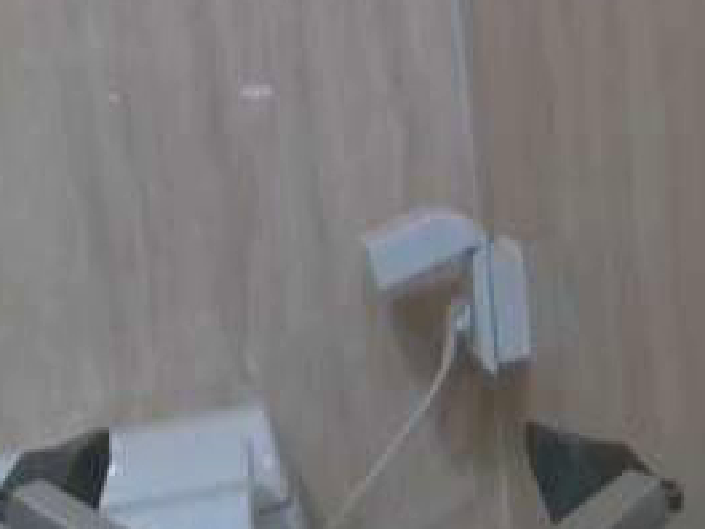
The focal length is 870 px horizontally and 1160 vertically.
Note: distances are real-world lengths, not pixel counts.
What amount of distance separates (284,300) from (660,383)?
54.6 centimetres

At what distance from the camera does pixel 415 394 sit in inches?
40.36

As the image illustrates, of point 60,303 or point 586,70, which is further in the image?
point 60,303

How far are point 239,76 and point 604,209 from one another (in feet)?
1.663

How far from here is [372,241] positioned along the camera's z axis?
893 millimetres

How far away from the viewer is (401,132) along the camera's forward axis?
1009mm

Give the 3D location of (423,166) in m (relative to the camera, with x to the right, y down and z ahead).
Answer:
(0.080, -0.087, 1.013)

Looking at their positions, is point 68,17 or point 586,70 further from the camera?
point 68,17

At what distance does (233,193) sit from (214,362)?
0.145 m

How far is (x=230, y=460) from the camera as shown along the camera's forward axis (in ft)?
2.434

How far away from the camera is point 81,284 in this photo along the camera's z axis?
944 mm

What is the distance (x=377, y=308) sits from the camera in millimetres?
1019

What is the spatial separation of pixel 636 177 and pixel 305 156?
1.691 ft

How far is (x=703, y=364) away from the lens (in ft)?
1.541

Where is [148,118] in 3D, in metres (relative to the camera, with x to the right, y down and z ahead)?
(-0.231, -0.124, 0.959)

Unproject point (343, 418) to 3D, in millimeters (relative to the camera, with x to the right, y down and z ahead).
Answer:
(-13, 131, 1022)

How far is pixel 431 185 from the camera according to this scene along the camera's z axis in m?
1.015

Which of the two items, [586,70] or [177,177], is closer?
[586,70]

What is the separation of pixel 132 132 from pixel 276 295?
215mm

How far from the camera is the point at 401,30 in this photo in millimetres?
1005

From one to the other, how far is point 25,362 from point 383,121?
17.69 inches
